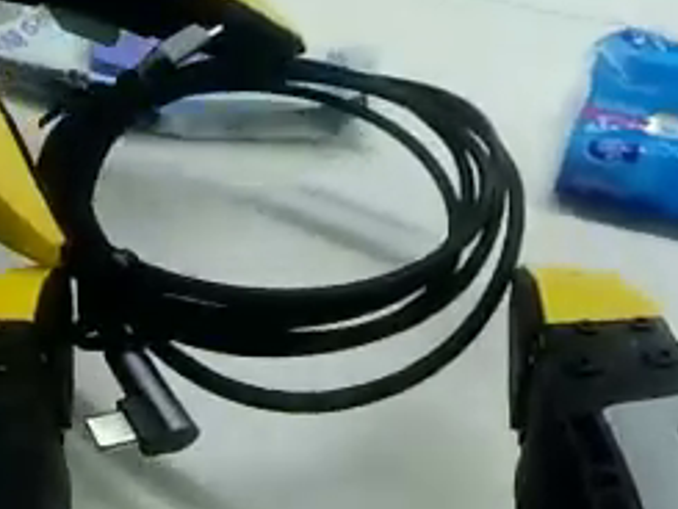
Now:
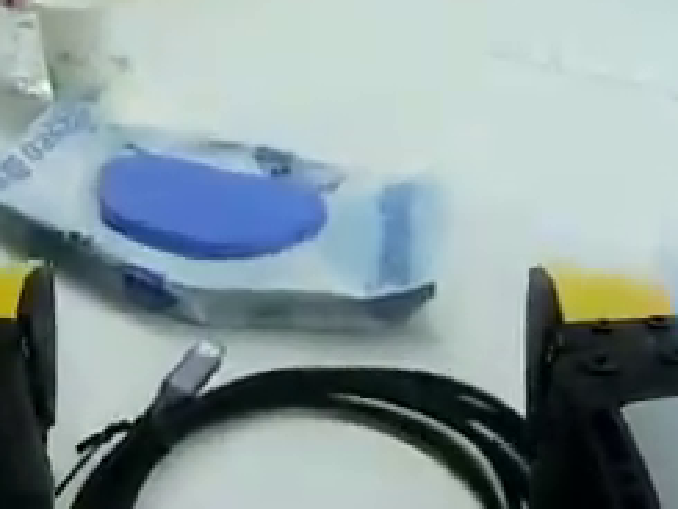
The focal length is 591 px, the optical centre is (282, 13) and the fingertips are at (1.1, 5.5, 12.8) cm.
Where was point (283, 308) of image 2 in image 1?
[247, 122]
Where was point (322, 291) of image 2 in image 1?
[277, 110]
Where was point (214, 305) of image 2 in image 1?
[191, 119]
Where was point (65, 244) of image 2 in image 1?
[64, 79]
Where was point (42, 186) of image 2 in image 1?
[38, 50]
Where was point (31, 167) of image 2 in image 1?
[27, 39]
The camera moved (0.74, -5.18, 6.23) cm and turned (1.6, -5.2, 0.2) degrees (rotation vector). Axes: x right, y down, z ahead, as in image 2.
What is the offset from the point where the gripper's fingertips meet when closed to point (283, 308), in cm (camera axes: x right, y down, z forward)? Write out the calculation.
Same point in image 1: (247, 122)
Lens distortion: too large to triangulate
Depth by eye ≈ 19.6 cm
Right of the camera ≈ 0.0 cm
Down from the camera ≈ 10.7 cm
Offset = (right, down, depth) − fingertips = (0.0, 10.7, 19.6) − (1.1, 5.5, 12.8) = (-1.1, 5.2, 6.8) cm
Between the fingers? no
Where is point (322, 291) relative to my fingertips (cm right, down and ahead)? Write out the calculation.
Same point in image 1: (277, 110)
Lens distortion: too large to triangulate
Depth by eye ≈ 19.3 cm
Right of the camera ≈ 1.4 cm
Down from the camera ≈ 9.9 cm
Offset = (right, down, depth) − fingertips = (1.4, 9.9, 19.3) − (1.1, 5.5, 12.8) = (0.3, 4.4, 6.5) cm
Between the fingers? no
